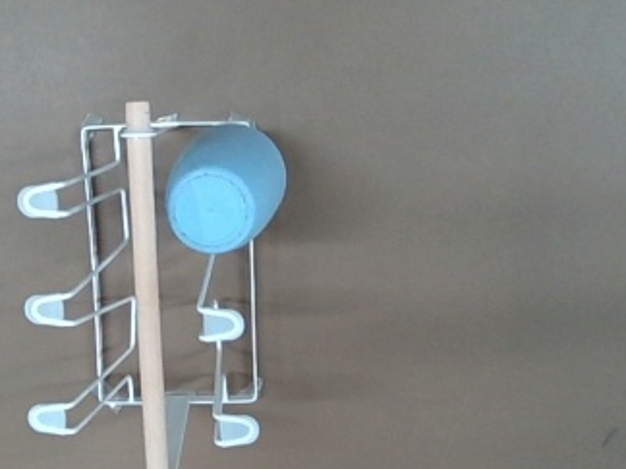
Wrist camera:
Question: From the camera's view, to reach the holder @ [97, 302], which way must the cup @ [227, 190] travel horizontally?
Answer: left

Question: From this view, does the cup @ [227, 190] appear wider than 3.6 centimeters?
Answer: Yes

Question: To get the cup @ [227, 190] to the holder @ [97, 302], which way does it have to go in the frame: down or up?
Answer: down

